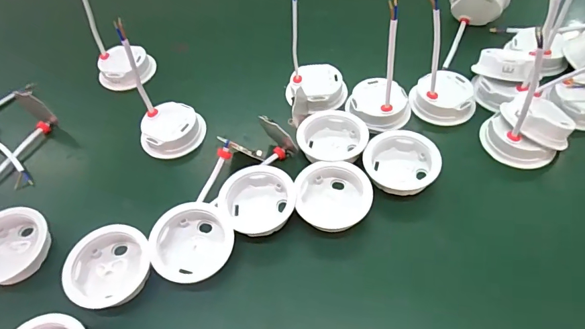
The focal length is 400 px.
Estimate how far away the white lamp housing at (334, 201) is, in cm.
38.4
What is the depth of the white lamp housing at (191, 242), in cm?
36.2
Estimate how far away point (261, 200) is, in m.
0.38
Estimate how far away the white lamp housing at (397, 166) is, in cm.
40.1
